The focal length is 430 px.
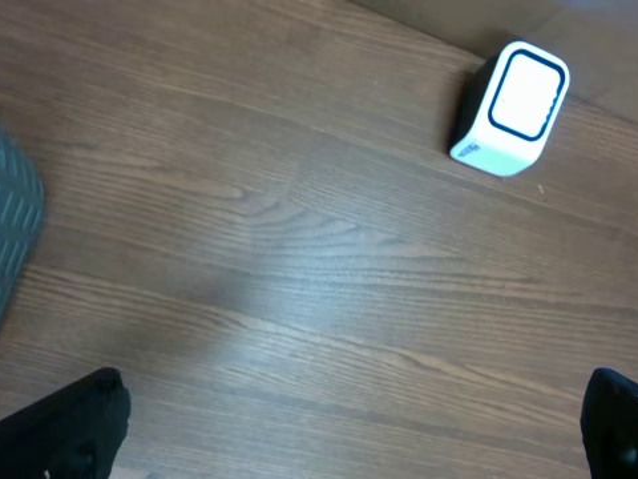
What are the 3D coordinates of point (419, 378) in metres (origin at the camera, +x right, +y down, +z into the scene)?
(0.112, 0.154, 0.474)

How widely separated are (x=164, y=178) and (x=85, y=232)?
0.289ft

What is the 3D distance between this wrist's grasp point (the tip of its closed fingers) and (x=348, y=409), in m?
0.388

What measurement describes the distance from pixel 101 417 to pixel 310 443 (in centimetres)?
39.6

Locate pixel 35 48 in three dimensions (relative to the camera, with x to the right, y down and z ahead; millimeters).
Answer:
(-273, -184, 425)

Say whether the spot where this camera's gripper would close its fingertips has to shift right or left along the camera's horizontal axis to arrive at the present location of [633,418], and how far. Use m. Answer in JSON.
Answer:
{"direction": "right", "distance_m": 0.049}

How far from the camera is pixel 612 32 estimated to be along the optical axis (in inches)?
17.60

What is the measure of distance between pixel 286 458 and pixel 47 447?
1.336 ft

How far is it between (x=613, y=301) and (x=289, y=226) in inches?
17.12

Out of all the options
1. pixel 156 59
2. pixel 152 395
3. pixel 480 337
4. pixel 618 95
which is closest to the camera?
pixel 152 395

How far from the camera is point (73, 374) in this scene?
15.87 inches

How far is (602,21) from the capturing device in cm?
43.8

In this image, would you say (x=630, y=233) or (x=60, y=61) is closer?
(x=60, y=61)

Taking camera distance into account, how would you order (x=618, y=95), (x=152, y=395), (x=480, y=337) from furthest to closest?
(x=618, y=95) → (x=480, y=337) → (x=152, y=395)

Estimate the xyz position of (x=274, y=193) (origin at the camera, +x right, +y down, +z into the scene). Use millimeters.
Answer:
(-47, -49, 461)

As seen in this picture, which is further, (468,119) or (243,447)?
(468,119)

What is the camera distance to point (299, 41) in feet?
1.589

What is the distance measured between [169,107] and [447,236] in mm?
334

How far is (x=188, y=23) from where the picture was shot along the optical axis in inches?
18.08

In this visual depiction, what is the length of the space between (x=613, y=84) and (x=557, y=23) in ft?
0.438

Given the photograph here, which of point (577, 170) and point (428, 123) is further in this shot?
point (577, 170)

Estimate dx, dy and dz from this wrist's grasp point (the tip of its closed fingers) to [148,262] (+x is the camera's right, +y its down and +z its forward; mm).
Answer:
(-169, -11, 331)

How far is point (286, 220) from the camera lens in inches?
18.13

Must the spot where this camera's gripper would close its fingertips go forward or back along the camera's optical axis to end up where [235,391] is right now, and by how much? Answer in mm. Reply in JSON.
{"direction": "forward", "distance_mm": 336}

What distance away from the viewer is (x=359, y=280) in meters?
0.471

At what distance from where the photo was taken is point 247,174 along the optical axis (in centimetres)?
45.6

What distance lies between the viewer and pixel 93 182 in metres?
0.423
